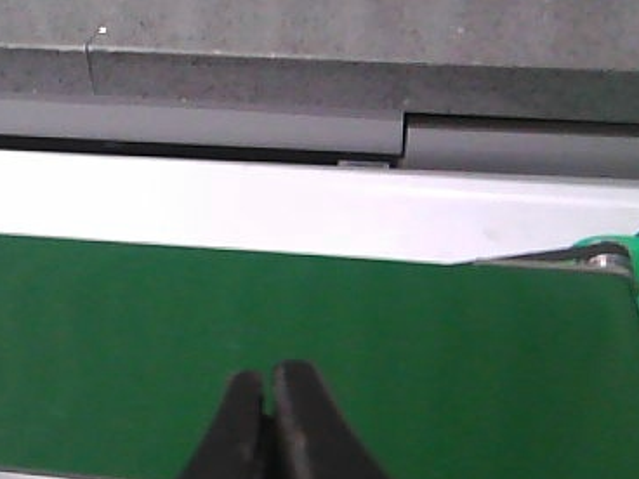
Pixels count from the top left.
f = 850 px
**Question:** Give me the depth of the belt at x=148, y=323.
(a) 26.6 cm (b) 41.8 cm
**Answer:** (b) 41.8 cm

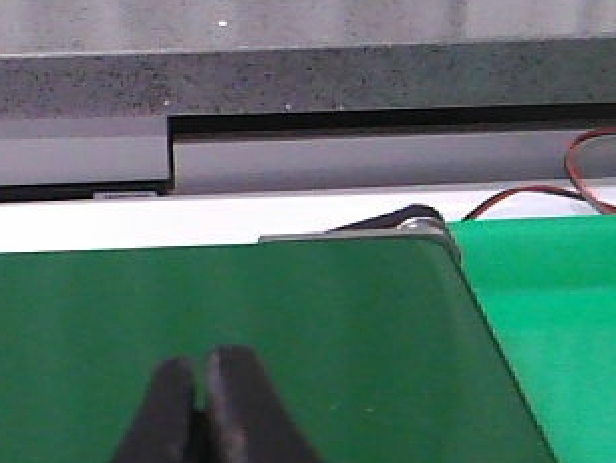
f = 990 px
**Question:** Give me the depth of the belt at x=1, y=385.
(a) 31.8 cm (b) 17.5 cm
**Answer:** (a) 31.8 cm

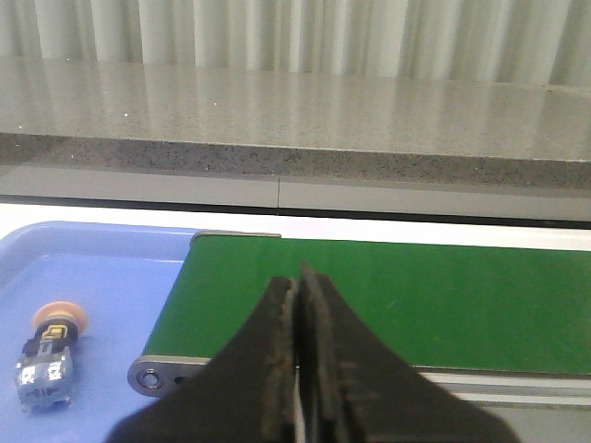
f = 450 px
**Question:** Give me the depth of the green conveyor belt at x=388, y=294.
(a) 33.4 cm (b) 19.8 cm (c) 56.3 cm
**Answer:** (a) 33.4 cm

